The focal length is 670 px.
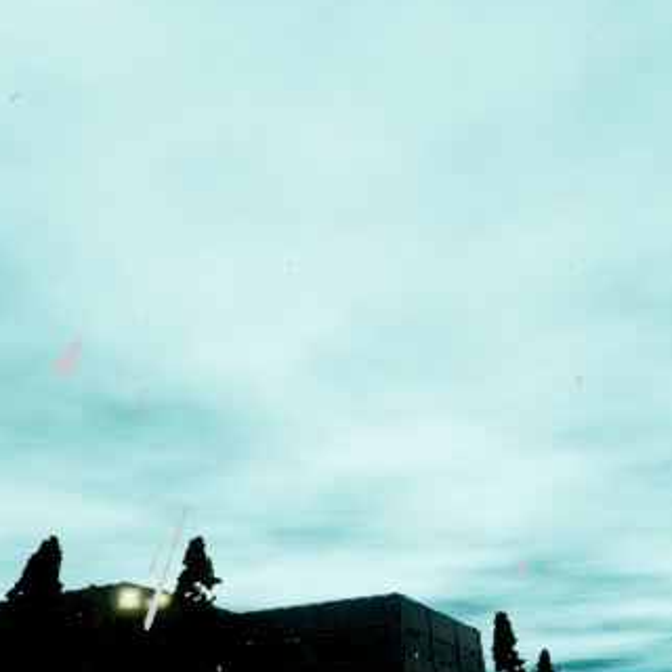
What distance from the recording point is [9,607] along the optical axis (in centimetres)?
4244

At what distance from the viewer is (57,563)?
150ft

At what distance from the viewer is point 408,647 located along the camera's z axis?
2466 inches

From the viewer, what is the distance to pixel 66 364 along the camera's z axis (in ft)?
3.72

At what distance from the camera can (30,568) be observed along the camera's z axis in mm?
44650
